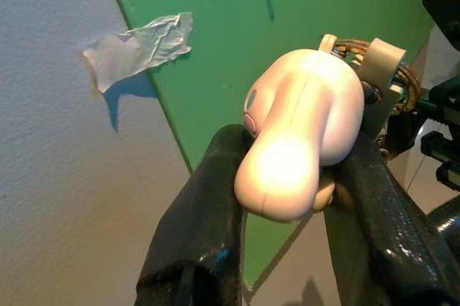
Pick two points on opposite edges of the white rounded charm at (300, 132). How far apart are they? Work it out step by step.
Physical size ≈ 2.5 cm
Edges: (245, 113), (350, 149)
Apparent size = √((350 − 245)² + (149 − 113)²) = 111 px
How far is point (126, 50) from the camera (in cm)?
18.8
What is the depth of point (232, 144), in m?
0.086
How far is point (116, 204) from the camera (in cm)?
22.1
